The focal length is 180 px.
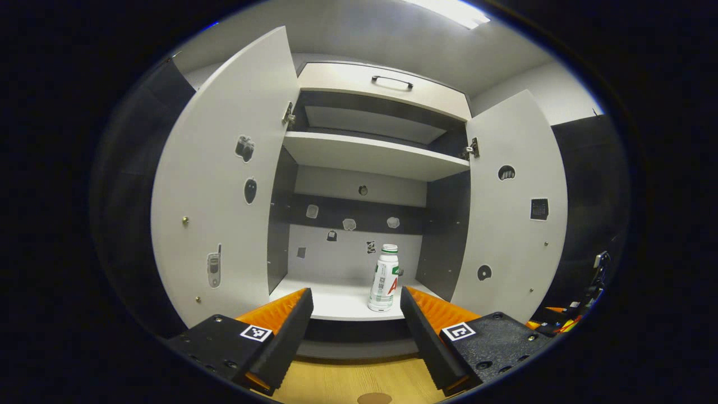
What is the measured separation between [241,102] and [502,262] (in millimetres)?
515

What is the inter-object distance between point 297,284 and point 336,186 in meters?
0.401

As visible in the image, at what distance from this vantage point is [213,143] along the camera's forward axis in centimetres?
12.8

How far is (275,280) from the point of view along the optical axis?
0.419m

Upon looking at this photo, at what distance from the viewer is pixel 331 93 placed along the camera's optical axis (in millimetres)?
387

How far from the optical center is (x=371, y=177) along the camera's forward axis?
64.1 cm

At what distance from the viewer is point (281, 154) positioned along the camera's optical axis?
0.400m

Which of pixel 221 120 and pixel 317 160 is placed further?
pixel 317 160

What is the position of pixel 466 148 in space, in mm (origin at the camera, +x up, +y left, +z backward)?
(170, -290, -391)

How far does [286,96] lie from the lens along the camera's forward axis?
282mm

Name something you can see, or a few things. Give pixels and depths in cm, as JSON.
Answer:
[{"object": "cabinet", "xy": [382, 95], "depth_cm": 38.2}, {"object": "bottle", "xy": [384, 279], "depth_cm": 37.1}]

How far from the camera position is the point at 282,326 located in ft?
0.256

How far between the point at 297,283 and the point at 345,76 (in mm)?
718

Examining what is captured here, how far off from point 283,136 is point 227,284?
0.329m

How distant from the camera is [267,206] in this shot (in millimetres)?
309

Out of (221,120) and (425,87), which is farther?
(425,87)

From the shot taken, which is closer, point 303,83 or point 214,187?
point 214,187

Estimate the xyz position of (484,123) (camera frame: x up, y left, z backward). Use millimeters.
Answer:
(236, -320, -324)
